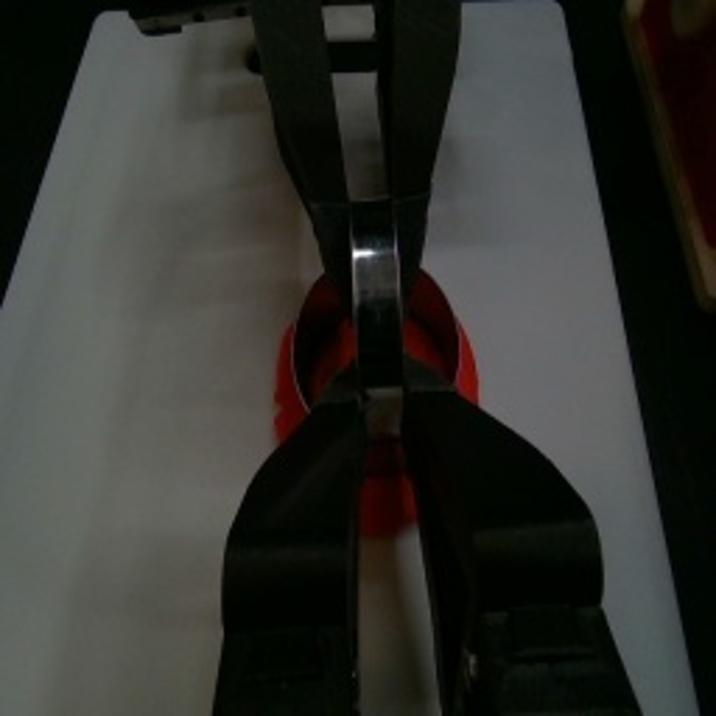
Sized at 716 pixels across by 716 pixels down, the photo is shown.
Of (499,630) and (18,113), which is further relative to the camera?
(18,113)

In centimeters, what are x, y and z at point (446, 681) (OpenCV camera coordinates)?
(2.1, 5.6, 10.0)

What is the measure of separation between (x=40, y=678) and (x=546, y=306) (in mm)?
198

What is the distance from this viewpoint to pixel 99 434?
163 millimetres

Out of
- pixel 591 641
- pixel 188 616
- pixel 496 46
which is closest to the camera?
pixel 591 641

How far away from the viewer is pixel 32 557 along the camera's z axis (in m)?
0.15

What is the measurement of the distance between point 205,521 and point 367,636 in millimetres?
63

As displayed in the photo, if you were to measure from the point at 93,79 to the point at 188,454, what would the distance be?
0.521 ft

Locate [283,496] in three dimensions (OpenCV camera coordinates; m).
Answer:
(-0.014, 0.020, 0.083)

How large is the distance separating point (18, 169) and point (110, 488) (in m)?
0.13

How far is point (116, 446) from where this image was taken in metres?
0.16

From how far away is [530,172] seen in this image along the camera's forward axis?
0.18 meters

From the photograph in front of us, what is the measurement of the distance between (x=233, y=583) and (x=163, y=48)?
22.4 centimetres

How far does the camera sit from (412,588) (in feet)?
0.46

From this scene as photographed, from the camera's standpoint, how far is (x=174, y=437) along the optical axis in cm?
16.2

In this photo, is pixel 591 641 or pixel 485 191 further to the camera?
pixel 485 191

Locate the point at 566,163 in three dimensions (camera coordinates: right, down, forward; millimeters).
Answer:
(91, -63, 187)

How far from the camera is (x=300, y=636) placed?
0.229 ft

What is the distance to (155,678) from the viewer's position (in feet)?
0.46

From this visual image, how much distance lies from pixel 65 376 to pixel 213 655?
9.9 centimetres

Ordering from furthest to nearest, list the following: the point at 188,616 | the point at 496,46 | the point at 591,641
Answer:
the point at 496,46 → the point at 188,616 → the point at 591,641

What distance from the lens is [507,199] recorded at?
0.591ft
